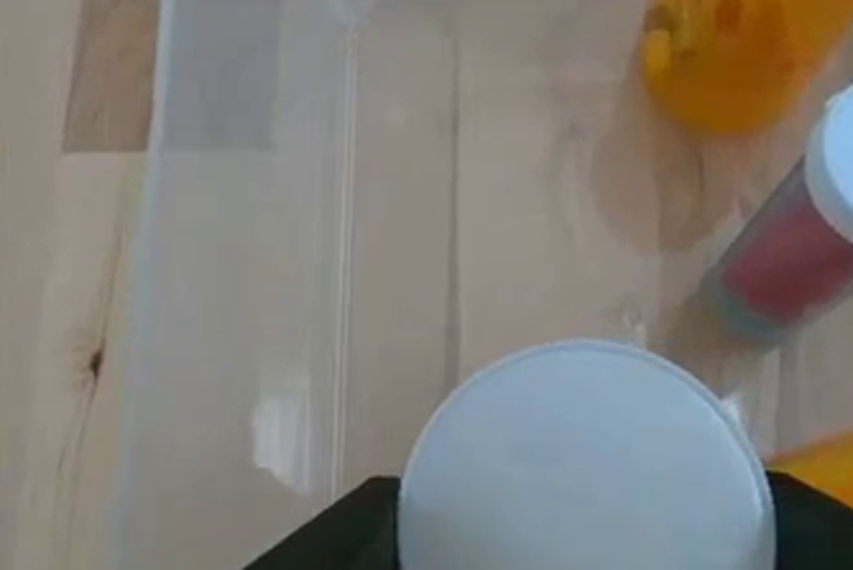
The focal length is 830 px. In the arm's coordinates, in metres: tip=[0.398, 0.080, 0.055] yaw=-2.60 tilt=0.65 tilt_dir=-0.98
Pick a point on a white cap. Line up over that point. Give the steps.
White cap: at (583, 486)
Spot straight below the gripper: (546, 500)
Gap right in the image ≈ 0.004 m
Gap up in the image ≈ 0.000 m
Image right, in the arm's axes = (cos(yaw), sin(yaw)) = (cos(-2.60), sin(-2.60)) = (-0.857, -0.516)
Image up, in the arm's axes = (-sin(yaw), cos(yaw)) = (0.516, -0.857)
Move = gap right * image right + gap up * image up = 0.004 * (-0.857, -0.516) + 0.000 * (0.516, -0.857) = (-0.003, -0.002) m
Goal = tip + move = (0.398, 0.080) + (-0.003, -0.002) = (0.395, 0.078) m
Length of the move = sqrt((-0.003)^2 + (-0.002)^2) = 0.004 m
Lined up to begin with (within 0.02 m)? 0.004 < 0.02, so yes
